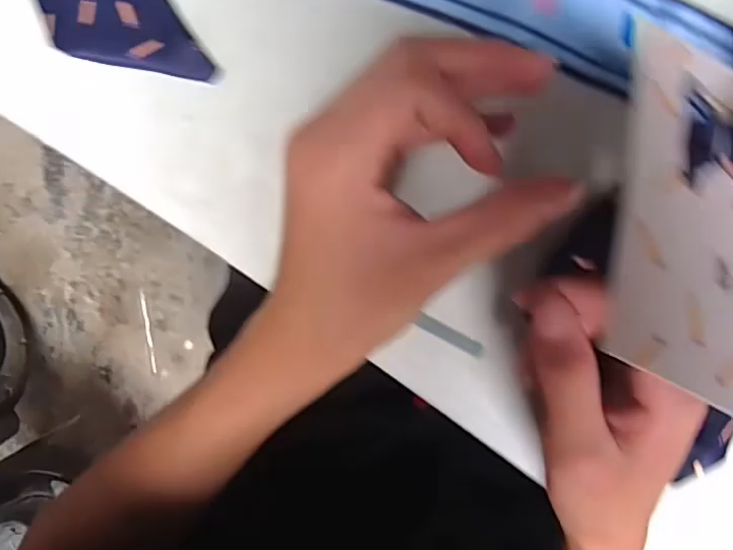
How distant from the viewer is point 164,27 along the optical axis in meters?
0.280

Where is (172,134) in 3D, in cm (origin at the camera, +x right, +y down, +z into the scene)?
(-9.3, -7.1, 29.1)

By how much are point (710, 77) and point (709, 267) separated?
0.078m

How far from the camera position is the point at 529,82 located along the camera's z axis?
0.217 m

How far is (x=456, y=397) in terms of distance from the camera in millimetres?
305

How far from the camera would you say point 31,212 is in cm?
104.2

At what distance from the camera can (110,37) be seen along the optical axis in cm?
28.2

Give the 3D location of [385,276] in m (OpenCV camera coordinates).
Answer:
(0.007, 0.001, 0.220)

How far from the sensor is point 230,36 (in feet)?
0.939

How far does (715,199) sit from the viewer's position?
0.570ft

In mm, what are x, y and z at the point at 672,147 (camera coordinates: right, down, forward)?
(98, -42, 178)

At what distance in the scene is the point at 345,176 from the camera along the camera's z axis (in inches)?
8.27

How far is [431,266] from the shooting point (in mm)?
219
